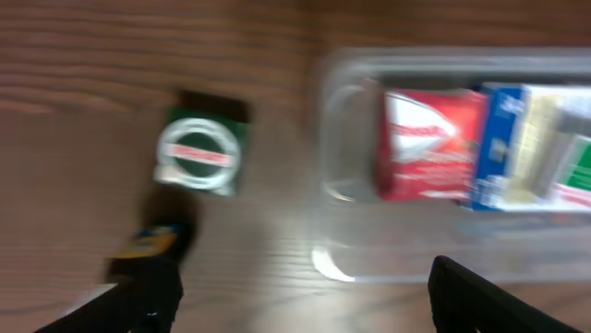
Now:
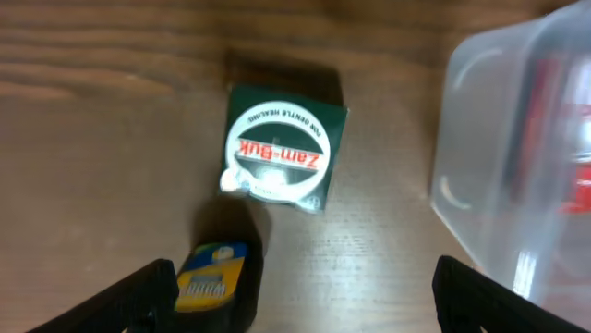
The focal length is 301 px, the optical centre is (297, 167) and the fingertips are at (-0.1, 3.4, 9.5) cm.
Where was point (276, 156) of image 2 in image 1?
[199, 157]
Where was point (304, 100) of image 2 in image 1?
[218, 118]
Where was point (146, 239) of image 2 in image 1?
[104, 221]
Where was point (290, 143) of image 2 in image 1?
[210, 148]
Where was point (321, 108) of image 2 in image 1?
[232, 124]
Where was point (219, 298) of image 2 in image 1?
[150, 254]
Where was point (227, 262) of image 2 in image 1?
[163, 235]
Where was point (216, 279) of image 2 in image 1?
[150, 244]
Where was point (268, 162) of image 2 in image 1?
[194, 160]
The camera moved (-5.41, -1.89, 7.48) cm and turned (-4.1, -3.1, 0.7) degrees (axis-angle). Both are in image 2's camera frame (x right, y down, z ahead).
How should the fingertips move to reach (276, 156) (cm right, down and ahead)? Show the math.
Match in image 1: (199, 157)
Lens distortion: small
Without the rotation = (199, 157) rotated by (4.1, 3.1, -0.7) degrees = (216, 137)
Disparity in x = 216 - 276 = -60 px
Pixels from centre = 216 - 297 = -81 px
Depth = (focal length * move right - pixels from centre * move ahead) / disparity = (301 * (-5.41) - (-81) * 7.48) / (-60) = (-1628.41 - (-605.88)) / (-60) = -1022.53 / (-60) = 17.0 cm
Right of the camera = (x - centre x) * depth / focal length = (276 - 297) * 17.0 / 301 = -1.2 cm
Down from the camera = (y - centre y) * depth / focal length = (156 - 167) * 17.0 / 301 = -0.6 cm
Offset = (right, down, depth) - fingertips = (-1.2, -0.6, 17.0) - (-0.1, 3.4, 9.5) = (-1.1, -4.0, 7.5) cm
Between the fingers? no
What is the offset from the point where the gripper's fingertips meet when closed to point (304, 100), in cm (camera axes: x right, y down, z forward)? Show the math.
Match in image 1: (218, 118)
Lens distortion: small
Without the rotation = (218, 118) rotated by (4.1, 3.1, -0.7) degrees = (233, 97)
Disparity in x = 233 - 304 = -71 px
Pixels from centre = 233 - 297 = -64 px
Depth = (focal length * move right - pixels from centre * move ahead) / disparity = (301 * (-5.41) - (-64) * 7.48) / (-71) = (-1628.41 - (-478.72)) / (-71) = -1149.69 / (-71) = 16.2 cm
Right of the camera = (x - centre x) * depth / focal length = (304 - 297) * 16.2 / 301 = 0.4 cm
Down from the camera = (y - centre y) * depth / focal length = (100 - 167) * 16.2 / 301 = -3.6 cm
Offset = (right, down, depth) - fingertips = (0.4, -3.6, 16.2) - (-0.1, 3.4, 9.5) = (0.5, -7.0, 6.7) cm
Between the fingers? no
